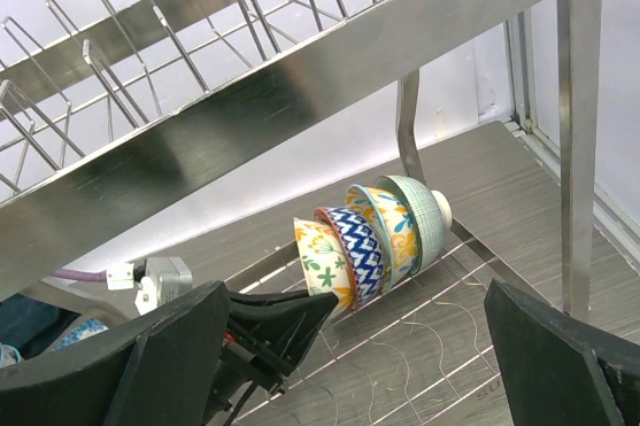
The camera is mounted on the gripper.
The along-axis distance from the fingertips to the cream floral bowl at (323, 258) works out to 17.4 cm.
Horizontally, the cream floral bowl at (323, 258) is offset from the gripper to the left.
